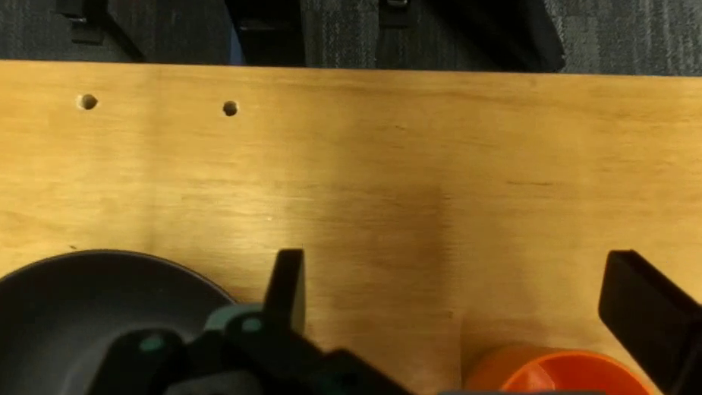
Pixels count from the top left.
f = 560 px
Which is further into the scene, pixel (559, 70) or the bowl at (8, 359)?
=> Pixel (559, 70)
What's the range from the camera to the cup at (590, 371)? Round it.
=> 10 inches
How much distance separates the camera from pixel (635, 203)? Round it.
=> 13 inches
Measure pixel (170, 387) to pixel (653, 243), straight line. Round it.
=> 12 inches
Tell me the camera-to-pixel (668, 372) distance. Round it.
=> 5 inches
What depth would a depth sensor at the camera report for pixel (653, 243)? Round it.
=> 13 inches
